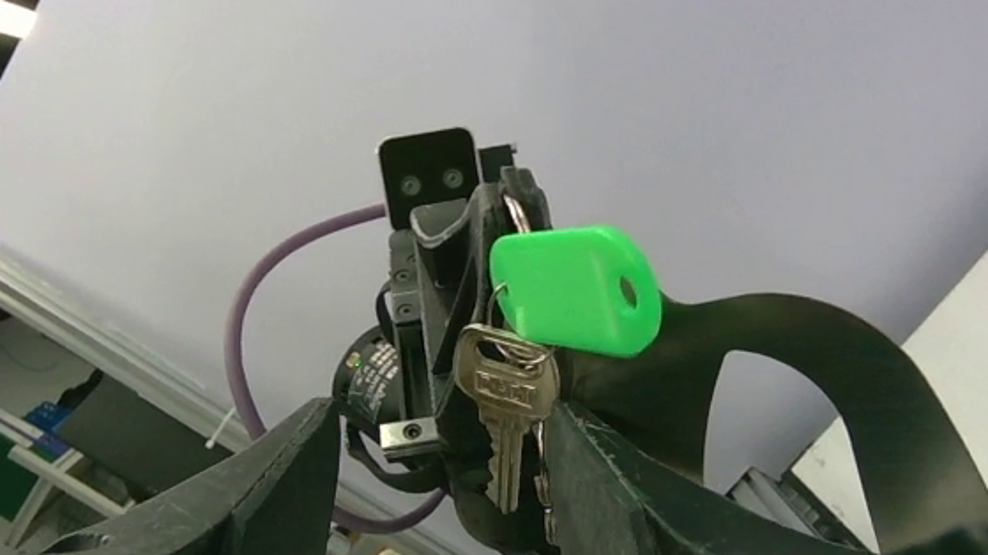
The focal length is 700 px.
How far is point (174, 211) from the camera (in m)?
0.712
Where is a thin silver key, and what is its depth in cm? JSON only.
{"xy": [515, 393], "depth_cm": 15.4}
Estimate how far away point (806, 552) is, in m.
0.070
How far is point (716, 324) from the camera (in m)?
0.139
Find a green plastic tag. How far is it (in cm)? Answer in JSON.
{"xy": [580, 290], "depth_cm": 11.2}
